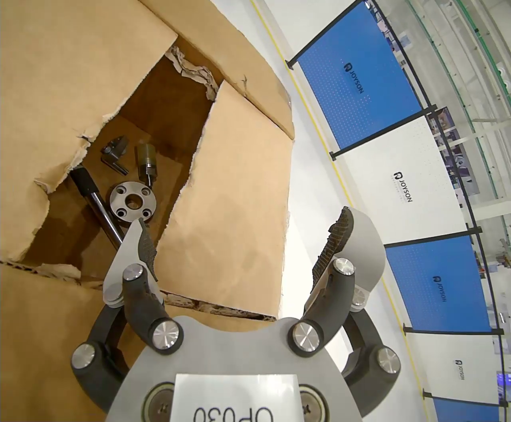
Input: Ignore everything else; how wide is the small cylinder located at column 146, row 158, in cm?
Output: 2.6 centimeters.
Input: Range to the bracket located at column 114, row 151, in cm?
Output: 25.5 centimeters.
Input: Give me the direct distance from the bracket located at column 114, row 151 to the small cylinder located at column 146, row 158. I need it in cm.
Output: 3.9 centimeters.
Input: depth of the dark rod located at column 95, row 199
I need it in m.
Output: 0.213 meters.
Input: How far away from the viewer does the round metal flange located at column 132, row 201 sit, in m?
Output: 0.258 meters.
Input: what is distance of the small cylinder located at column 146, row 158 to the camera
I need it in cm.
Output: 27.6 centimeters.
